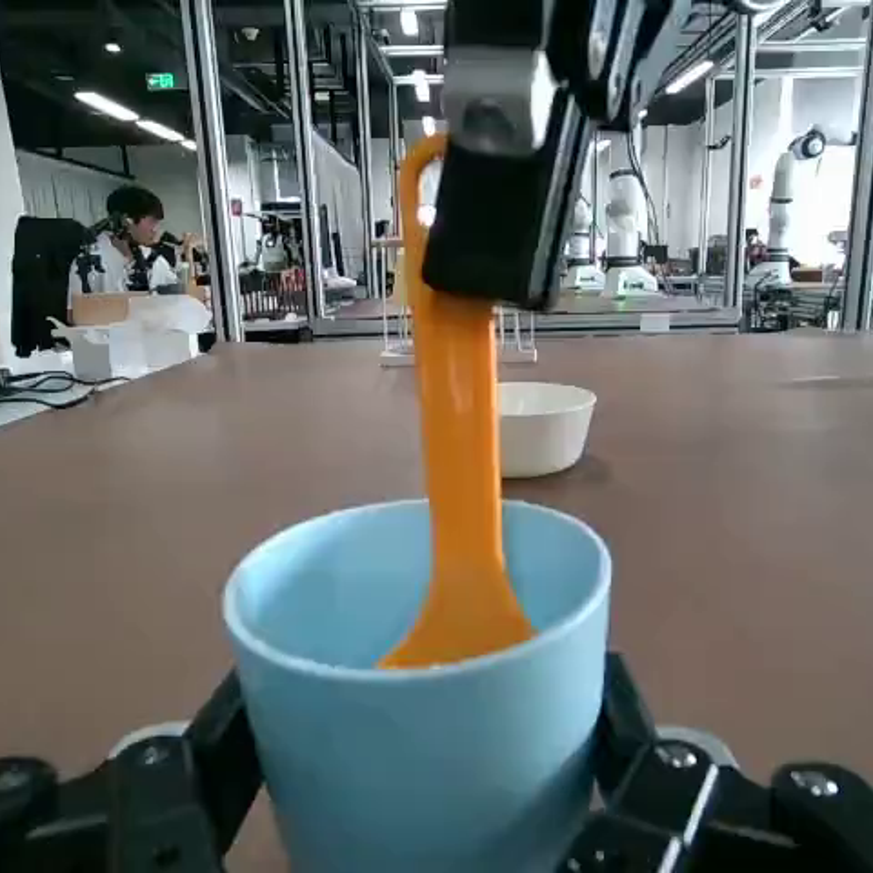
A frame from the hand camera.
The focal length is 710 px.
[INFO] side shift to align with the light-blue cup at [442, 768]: right: 0.4 cm
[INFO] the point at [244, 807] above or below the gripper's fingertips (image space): below
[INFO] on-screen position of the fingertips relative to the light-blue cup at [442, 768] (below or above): above
